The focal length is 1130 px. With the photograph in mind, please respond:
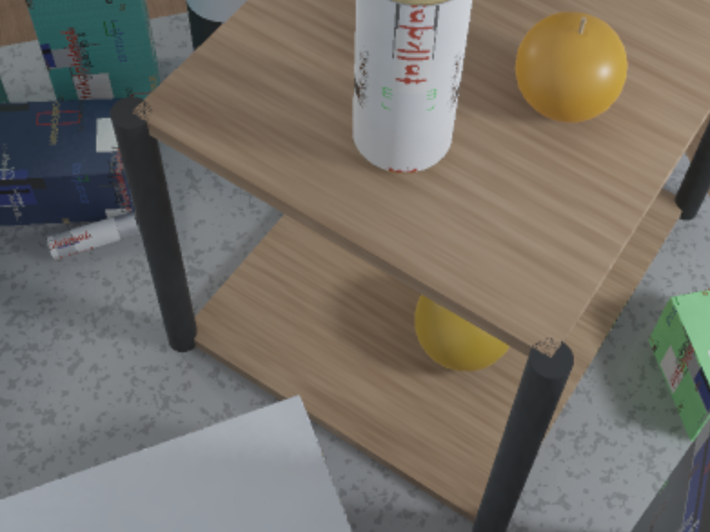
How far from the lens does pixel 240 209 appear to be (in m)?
0.895

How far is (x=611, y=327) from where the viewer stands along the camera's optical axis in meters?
0.834

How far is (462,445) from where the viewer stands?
78.5 centimetres

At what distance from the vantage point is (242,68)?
62.8cm

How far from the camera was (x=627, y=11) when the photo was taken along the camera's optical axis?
25.87 inches

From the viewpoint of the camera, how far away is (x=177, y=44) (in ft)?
3.220

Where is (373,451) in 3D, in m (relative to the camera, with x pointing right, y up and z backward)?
(0.013, -0.127, -0.783)

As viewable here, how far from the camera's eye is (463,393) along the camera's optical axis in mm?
805

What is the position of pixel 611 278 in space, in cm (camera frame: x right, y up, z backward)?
(19.6, -1.0, -85.6)

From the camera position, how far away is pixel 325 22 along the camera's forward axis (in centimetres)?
64.7

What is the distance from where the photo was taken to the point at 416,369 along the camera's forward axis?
0.814 m

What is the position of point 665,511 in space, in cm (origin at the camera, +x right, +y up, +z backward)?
(17.9, -14.2, -64.9)
